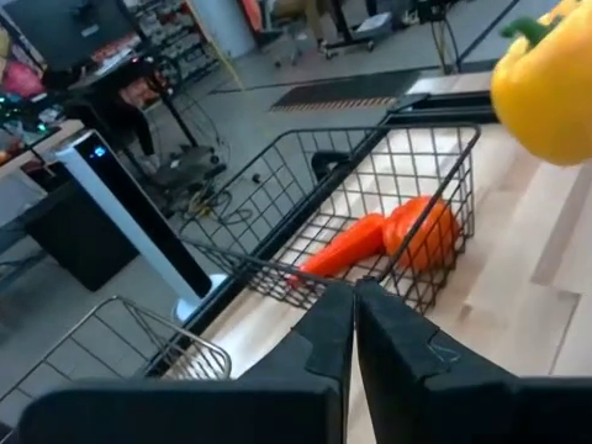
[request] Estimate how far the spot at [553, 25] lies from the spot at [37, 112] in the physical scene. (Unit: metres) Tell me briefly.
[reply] Going straight from the spot at [37, 112] to the spot at [553, 25] covers 3.531 metres.
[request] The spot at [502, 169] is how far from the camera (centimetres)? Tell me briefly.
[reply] In this image, the depth of the spot at [502, 169] is roughly 49.7 centimetres.
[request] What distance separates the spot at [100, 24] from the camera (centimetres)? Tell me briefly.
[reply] Looking through the camera, the spot at [100, 24] is about 282.5 centimetres away.
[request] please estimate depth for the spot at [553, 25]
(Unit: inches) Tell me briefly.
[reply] The distance from the camera to the spot at [553, 25] is 7.3 inches.
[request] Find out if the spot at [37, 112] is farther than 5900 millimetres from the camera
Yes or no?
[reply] No.
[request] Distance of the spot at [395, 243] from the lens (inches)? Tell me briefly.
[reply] The spot at [395, 243] has a depth from the camera of 16.2 inches.
